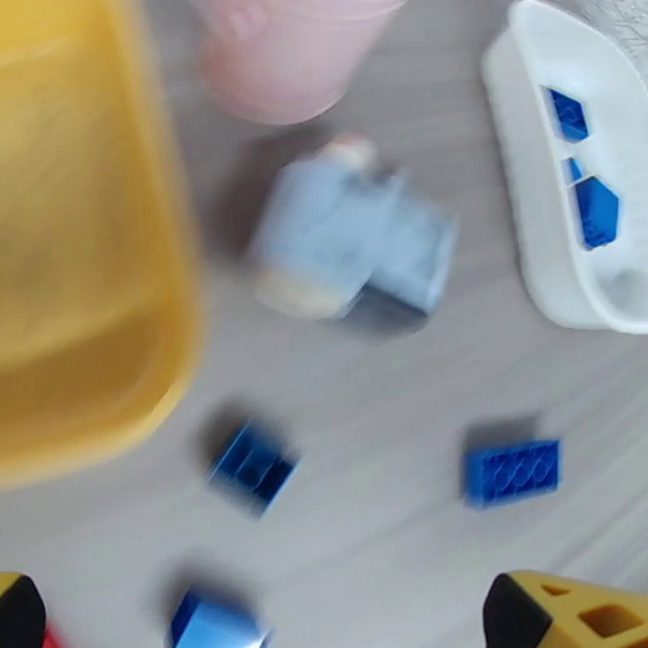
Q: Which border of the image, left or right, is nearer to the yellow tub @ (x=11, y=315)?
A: left
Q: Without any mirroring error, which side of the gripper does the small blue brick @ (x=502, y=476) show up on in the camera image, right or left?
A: right
